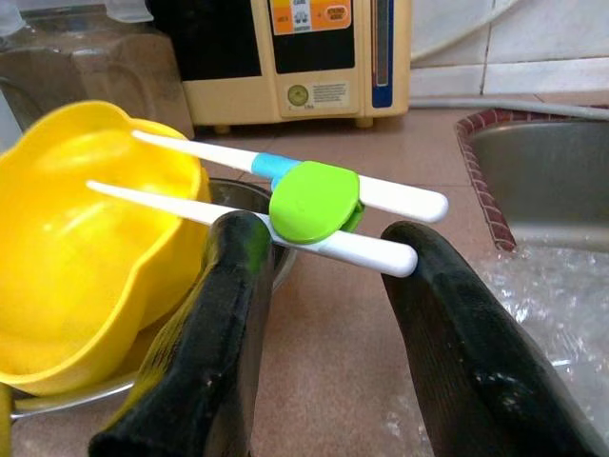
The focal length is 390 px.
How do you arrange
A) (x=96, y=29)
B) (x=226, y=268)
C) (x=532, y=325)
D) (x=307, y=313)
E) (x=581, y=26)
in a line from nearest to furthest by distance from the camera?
(x=226, y=268), (x=532, y=325), (x=307, y=313), (x=96, y=29), (x=581, y=26)

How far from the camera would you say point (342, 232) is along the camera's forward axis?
99 millimetres

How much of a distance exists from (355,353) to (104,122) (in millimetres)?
165

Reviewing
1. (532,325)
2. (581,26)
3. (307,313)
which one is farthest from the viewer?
(581,26)

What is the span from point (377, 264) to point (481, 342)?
3.3cm

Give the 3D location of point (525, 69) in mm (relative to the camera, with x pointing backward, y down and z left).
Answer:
(-450, -186, -257)

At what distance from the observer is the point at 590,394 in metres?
0.097

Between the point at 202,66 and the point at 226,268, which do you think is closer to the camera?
the point at 226,268

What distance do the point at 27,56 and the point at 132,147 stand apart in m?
0.162

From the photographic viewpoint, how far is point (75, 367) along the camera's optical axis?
11.8cm

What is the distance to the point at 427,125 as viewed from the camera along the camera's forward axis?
1.272ft

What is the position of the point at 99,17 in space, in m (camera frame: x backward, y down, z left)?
(-0.278, -0.153, 0.153)

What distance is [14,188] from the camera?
0.180m

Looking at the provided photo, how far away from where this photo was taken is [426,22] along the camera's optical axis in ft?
1.464

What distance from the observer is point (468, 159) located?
310 millimetres

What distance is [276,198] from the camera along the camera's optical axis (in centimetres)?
11.3

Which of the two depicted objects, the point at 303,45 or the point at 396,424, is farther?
the point at 303,45

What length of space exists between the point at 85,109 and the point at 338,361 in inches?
6.67

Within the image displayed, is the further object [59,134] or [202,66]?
[202,66]

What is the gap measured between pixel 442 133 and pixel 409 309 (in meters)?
0.318

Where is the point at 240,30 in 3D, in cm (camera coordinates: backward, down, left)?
(-33.4, -17.2, 6.0)

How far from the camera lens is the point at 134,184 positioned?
7.98 inches

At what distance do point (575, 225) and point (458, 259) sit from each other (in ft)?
1.476
